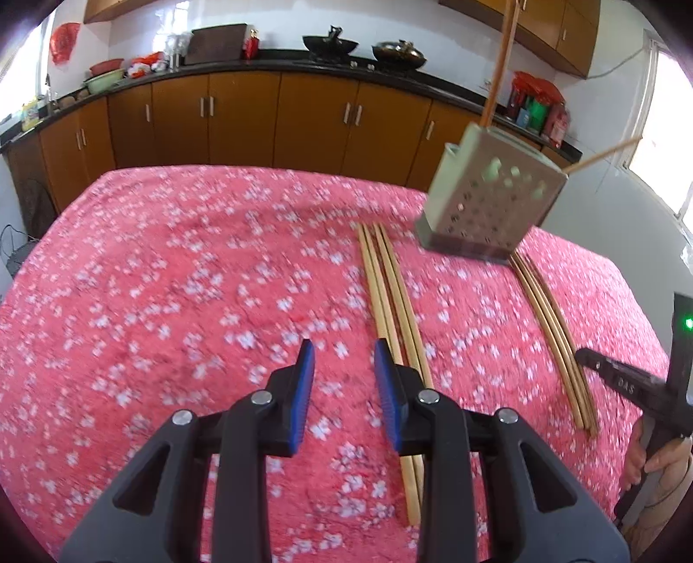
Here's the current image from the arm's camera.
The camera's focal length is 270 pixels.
Q: Compute the depth of the surface at column 529, row 172 in camera coordinates. I need it in millimetres. Leave out the unit.
A: 200
Q: Give the 3D distance separating the surface at column 360, row 146 and the surface at column 507, row 147. I need it in millimetres. Leave out the unit.
A: 1265
Q: Estimate, in the real 3D scene, the distance from the surface at column 148, row 105 to the surface at column 179, row 221. I need it in millimetres. Leave out the unit.
A: 1504
Q: I'd like the distance from the camera to the surface at column 148, row 105. I need it in millimetres. Leave out the unit.
A: 936
Q: How far does the surface at column 208, row 327 lie from the point of view of this shot (millimetres)? Leave out the unit.
A: 169
Q: what's the gap in depth from the surface at column 179, row 221 to the surface at column 373, row 157
I need it in millimetres. Leave out the unit.
A: 1102
